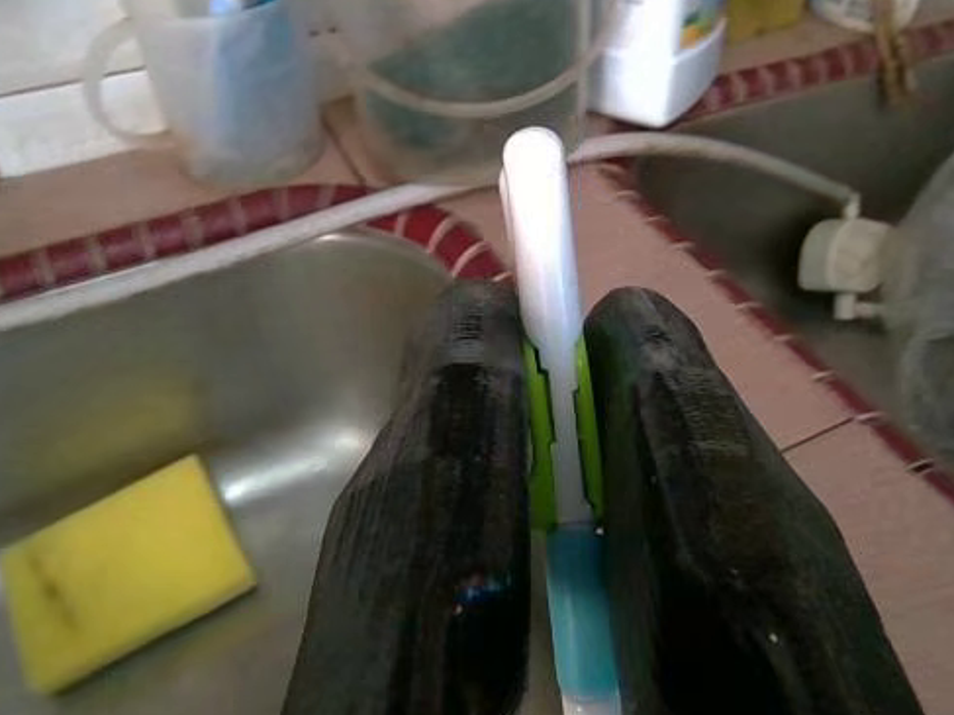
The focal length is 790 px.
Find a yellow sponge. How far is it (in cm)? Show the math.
Location: (120, 569)
Edges: (82, 510), (152, 644)
Size in pixels = sqrt((152 - 82)^2 + (644 - 510)^2) = 151 px
Real size: about 6.9 cm
Distance = focal length * real size / size in pixels = 790 * 6.9 / 151 = 36.1 cm
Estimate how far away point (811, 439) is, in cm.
23.8
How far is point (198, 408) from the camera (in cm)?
36.4
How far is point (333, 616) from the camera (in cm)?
5.7
